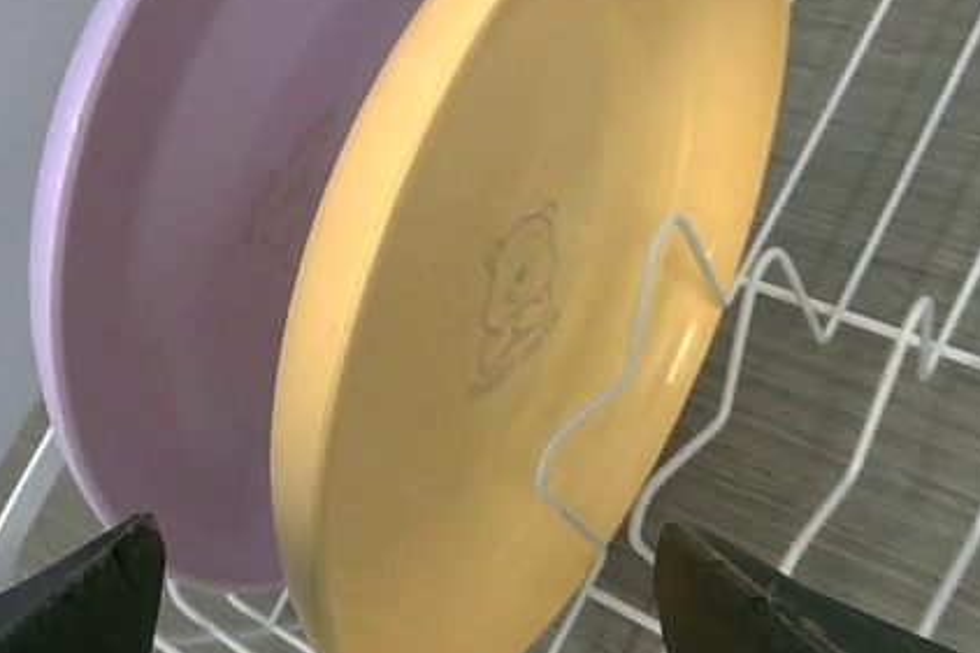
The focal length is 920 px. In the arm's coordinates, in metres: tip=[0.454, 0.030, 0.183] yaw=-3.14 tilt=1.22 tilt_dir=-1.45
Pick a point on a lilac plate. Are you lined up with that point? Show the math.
Lilac plate: at (242, 29)
Where the gripper would land if it went straight down: (575, 641)
Error right in the picture: about -0.034 m
Error up in the picture: about 0.106 m
Picture right, in the arm's axes = (cos(yaw), sin(yaw)) = (cos(-3.14), sin(-3.14)) = (-1.000, -0.002)
Picture up, in the arm's axes = (-sin(yaw), cos(yaw)) = (0.002, -1.000)
Move = error right * picture right + error up * picture up = -0.034 * (-1.000, -0.002) + 0.106 * (0.002, -1.000) = (0.034, -0.106) m
Target = tip + move = (0.454, 0.030) + (0.034, -0.106) = (0.488, -0.076) m
Length of the move = sqrt(0.034^2 + (-0.106)^2) = 0.111 m
Lined up (within 0.02 m)? 0.111 >= 0.02, so no
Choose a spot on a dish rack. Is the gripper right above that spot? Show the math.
Dish rack: at (944, 431)
Where the gripper would land if it went straight down: (575, 641)
Error right in the picture: about 0.117 m
Error up in the picture: about 0.058 m
Picture right, in the arm's axes = (cos(yaw), sin(yaw)) = (cos(-3.14), sin(-3.14)) = (-1.000, -0.002)
Picture up, in the arm's axes = (-sin(yaw), cos(yaw)) = (0.002, -1.000)
Move = error right * picture right + error up * picture up = 0.117 * (-1.000, -0.002) + 0.058 * (0.002, -1.000) = (-0.117, -0.058) m
Target = tip + move = (0.454, 0.030) + (-0.117, -0.058) = (0.337, -0.028) m
Length of the move = sqrt((-0.117)^2 + (-0.058)^2) = 0.131 m
Lined up (within 0.02 m)? 0.131 >= 0.02, so no
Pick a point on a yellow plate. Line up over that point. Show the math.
Yellow plate: at (579, 91)
Where the gripper would land if it went straight down: (575, 641)
Error right in the picture: about 0.028 m
Error up in the picture: about 0.104 m
Picture right, in the arm's axes = (cos(yaw), sin(yaw)) = (cos(-3.14), sin(-3.14)) = (-1.000, -0.002)
Picture up, in the arm's axes = (-sin(yaw), cos(yaw)) = (0.002, -1.000)
Move = error right * picture right + error up * picture up = 0.028 * (-1.000, -0.002) + 0.104 * (0.002, -1.000) = (-0.028, -0.104) m
Target = tip + move = (0.454, 0.030) + (-0.028, -0.104) = (0.426, -0.074) m
Length of the move = sqrt((-0.028)^2 + (-0.104)^2) = 0.108 m
Lined up before the move (within 0.02 m)? 0.108 >= 0.02, so no
